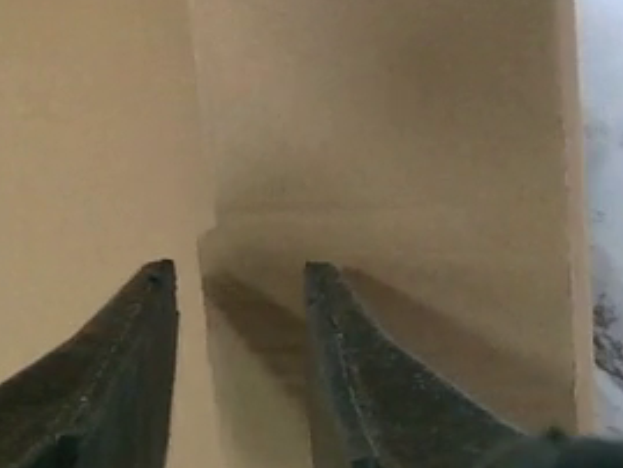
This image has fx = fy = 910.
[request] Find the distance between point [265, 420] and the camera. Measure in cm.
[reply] 16.4cm
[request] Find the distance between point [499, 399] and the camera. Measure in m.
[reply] 0.147m
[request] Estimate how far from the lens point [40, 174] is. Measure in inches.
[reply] 10.6in
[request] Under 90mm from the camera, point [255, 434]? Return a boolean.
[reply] False
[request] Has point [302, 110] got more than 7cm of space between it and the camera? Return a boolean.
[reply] True
